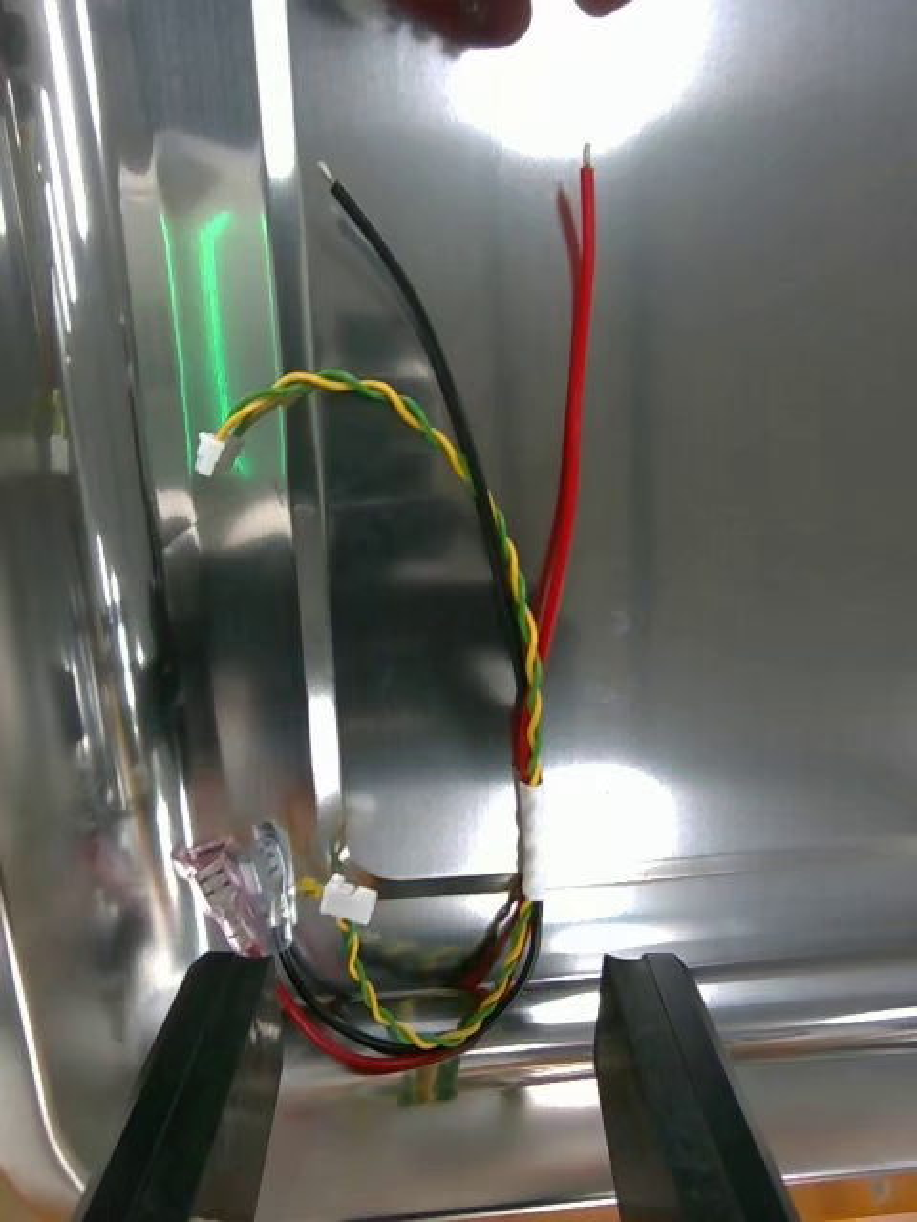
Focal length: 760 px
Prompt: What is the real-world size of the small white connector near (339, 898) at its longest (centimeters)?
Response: 1.0 centimetres

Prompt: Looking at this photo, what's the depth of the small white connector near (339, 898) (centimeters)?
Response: 13.9 centimetres

